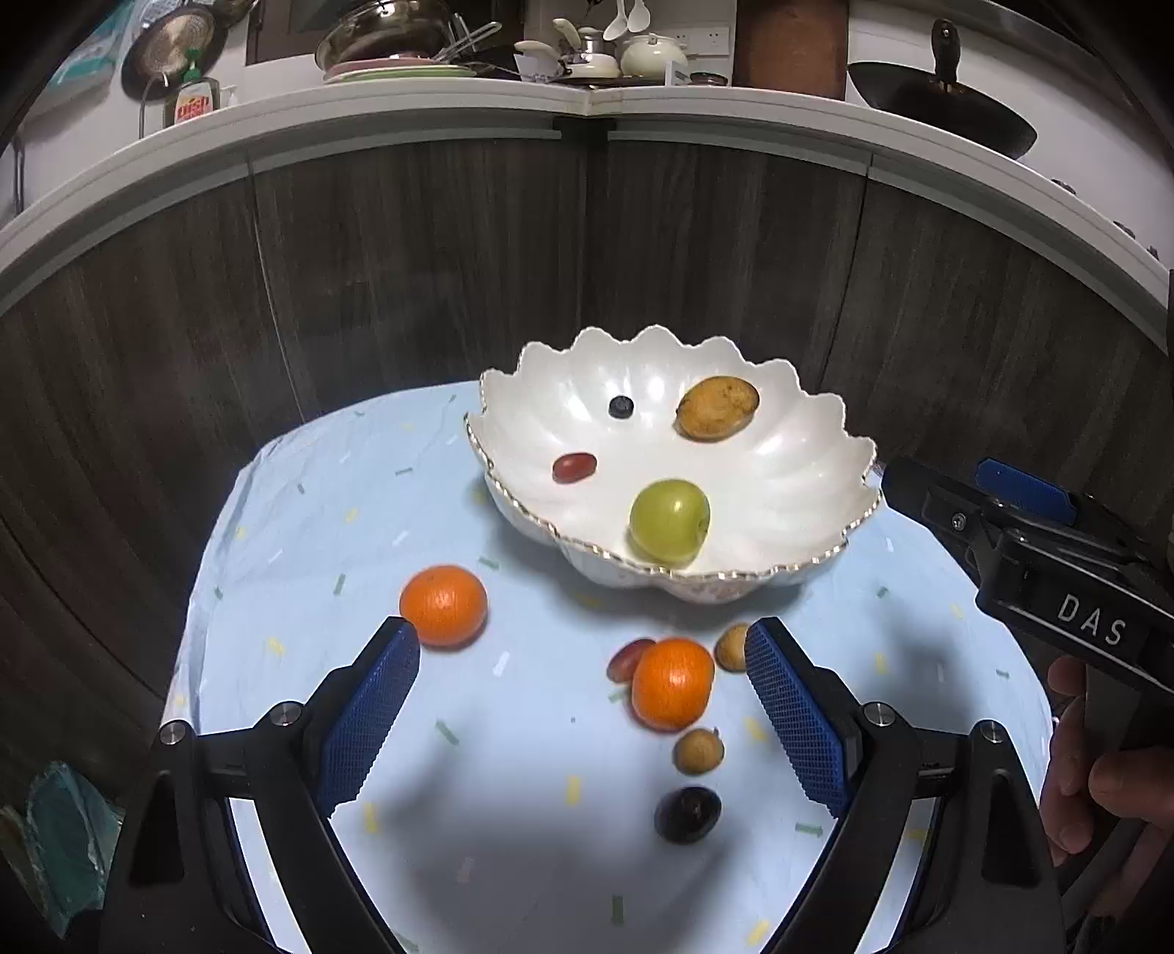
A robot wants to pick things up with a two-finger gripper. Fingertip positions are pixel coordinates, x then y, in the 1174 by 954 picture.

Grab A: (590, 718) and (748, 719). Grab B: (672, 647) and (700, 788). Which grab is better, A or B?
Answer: A

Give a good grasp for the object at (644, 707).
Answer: [[607, 707], [724, 699]]

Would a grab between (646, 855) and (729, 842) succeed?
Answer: No

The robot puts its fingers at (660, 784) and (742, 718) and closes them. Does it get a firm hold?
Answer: No

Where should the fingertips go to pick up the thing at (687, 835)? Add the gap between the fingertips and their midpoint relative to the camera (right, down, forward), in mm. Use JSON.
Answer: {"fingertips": [[613, 820], [749, 807]], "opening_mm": 65, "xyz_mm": [46, 143, 162]}

